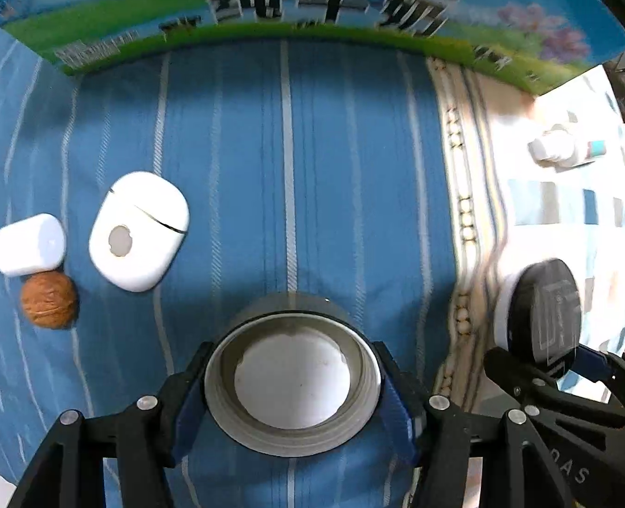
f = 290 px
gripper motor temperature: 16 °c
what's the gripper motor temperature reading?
16 °c

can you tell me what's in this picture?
a black gripper is around a round grey object on striped fabric, with a walnut, a rounded white case, a few other small items and a colourful box nearby.

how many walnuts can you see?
just one

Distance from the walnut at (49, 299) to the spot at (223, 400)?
14.5cm

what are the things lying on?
they're on a blue cloth with pale stripes, with a lighter patterned area to the right.

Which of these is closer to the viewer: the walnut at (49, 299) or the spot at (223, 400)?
Closer: the spot at (223, 400)

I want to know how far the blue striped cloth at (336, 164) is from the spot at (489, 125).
Best guess: 13.0cm.

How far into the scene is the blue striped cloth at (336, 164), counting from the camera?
16.0cm.

